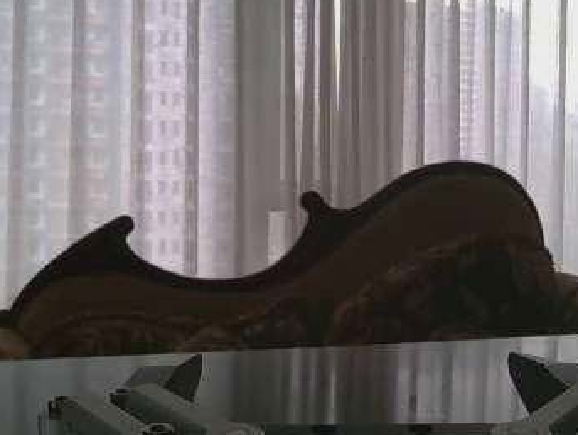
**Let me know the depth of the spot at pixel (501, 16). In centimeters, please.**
Approximately 280.3cm

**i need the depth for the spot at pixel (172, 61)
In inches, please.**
Approximately 97.9in

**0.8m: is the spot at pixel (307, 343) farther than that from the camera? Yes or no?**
Yes

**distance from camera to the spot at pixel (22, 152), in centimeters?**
Approximately 238.4cm

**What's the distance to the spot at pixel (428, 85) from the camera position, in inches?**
Approximately 107.9in

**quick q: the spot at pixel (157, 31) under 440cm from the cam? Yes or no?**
Yes

